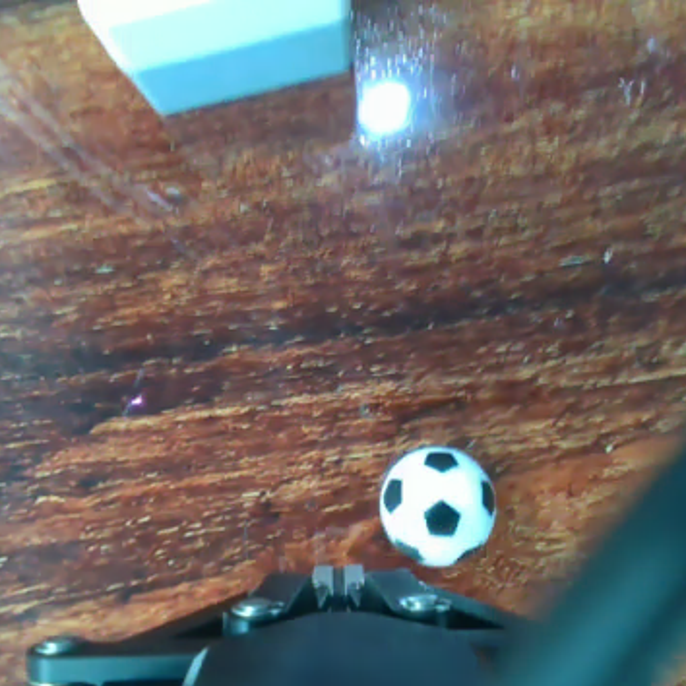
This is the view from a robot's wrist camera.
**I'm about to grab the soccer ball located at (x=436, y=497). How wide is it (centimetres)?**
3.7 centimetres

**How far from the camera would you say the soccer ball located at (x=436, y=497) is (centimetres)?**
27.6 centimetres

